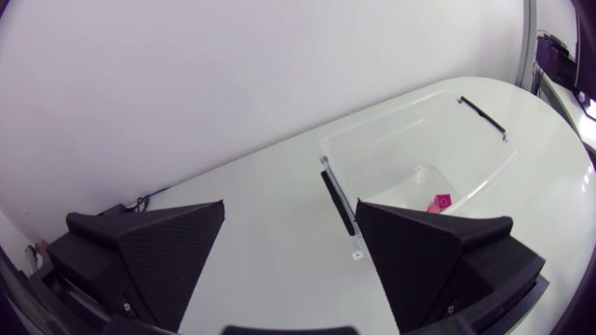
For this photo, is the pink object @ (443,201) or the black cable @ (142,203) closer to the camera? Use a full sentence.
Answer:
Of the pink object @ (443,201) and the black cable @ (142,203), the lower depth value goes to the pink object.
